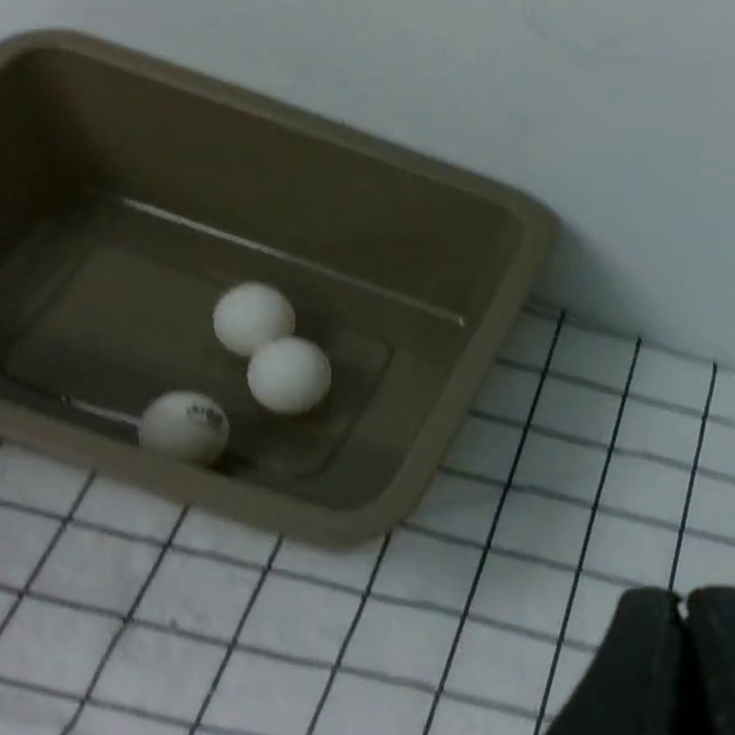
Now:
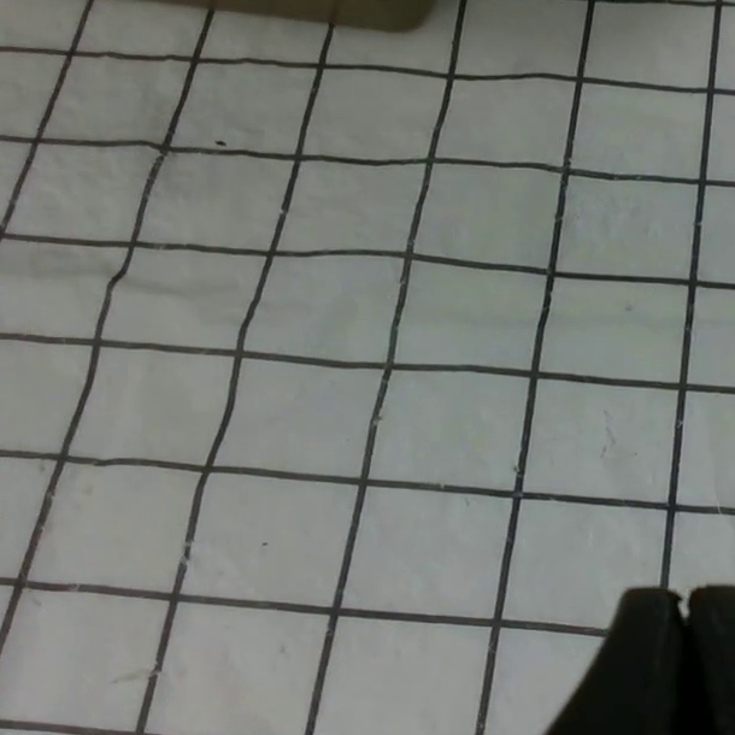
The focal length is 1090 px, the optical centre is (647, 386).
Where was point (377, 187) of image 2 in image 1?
[290, 682]
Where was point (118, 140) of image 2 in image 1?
[91, 605]
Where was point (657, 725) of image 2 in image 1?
on the gripper
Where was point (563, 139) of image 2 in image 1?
[442, 664]
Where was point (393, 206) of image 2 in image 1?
[299, 702]
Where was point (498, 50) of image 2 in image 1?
[407, 579]
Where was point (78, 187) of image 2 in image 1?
[50, 643]
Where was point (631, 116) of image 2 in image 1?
[496, 652]
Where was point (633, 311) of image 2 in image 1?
out of view
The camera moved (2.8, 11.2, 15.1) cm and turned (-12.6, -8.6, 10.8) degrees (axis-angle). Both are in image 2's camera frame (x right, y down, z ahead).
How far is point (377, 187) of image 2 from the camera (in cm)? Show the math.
In image 1: (290, 682)
Lens distortion: small
Without the rotation = (290, 682) rotated by (12.6, 8.6, -10.8) degrees = (509, 473)
Disparity in y = 473 - 187 = 286 px
Pixels from centre = 473 - 386 = 87 px
Depth = (focal length * move down - pixels from centre * move ahead) / disparity = (1090 * 11.2 - 87 * 15.1) / 286 = (12208 - 1313.7) / 286 = 10894.3 / 286 = 38.1 cm
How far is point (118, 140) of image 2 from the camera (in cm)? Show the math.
In image 1: (91, 605)
Lens distortion: small
Without the rotation = (91, 605) rotated by (12.6, 8.6, -10.8) degrees = (319, 435)
Disparity in y = 435 - 140 = 295 px
Pixels from centre = 435 - 386 = 49 px
Depth = (focal length * move down - pixels from centre * move ahead) / disparity = (1090 * 11.2 - 49 * 15.1) / 295 = (12208 - 739.9) / 295 = 11468.1 / 295 = 38.9 cm
